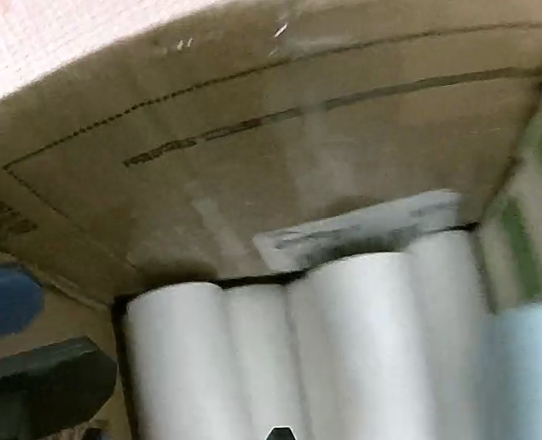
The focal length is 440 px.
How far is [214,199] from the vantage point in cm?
15.0

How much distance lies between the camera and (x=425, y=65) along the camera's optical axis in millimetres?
110

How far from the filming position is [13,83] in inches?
13.56

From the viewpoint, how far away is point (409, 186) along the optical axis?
16.5cm

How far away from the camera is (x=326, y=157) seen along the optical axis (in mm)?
142

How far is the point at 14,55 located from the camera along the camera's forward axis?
335 mm

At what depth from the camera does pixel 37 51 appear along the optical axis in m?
0.34

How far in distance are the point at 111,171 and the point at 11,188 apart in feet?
0.10

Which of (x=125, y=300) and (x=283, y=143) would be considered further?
(x=125, y=300)

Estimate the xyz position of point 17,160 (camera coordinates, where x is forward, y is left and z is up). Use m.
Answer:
(0.108, 0.068, 0.020)

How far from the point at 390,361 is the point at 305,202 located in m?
0.08

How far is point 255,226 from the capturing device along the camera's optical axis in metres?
0.17

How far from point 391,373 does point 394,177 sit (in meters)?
0.08

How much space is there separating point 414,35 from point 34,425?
126mm

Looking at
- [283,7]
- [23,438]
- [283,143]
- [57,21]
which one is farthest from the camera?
[57,21]

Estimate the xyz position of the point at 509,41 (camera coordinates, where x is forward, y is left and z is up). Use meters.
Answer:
(0.102, -0.067, 0.052)

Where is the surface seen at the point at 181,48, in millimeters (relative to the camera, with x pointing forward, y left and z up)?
(94, 18, 40)

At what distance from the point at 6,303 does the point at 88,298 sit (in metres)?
0.10

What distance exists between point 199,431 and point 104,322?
7.5 cm

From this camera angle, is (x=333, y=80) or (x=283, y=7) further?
(x=333, y=80)

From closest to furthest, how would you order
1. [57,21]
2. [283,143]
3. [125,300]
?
1. [283,143]
2. [125,300]
3. [57,21]

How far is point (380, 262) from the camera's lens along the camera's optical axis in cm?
18.8
